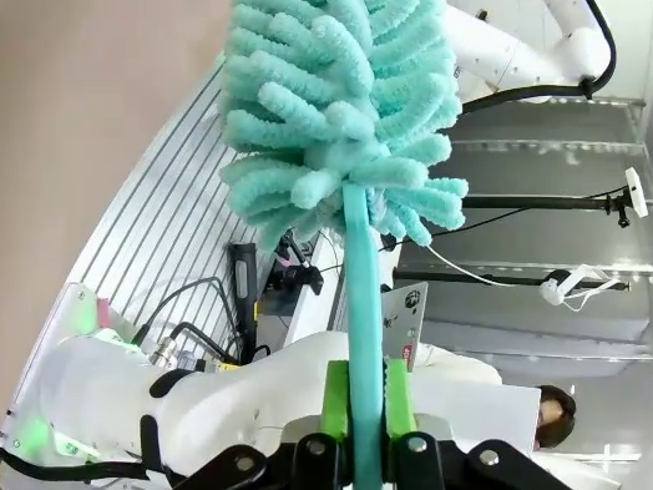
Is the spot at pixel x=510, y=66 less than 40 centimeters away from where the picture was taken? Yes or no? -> No
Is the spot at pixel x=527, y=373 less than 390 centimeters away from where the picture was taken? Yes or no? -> Yes
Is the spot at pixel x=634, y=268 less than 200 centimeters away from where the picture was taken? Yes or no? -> No
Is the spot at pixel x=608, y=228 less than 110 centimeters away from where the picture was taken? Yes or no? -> No
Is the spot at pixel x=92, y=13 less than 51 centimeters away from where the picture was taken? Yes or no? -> Yes
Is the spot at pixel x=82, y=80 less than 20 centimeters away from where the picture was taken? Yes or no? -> No
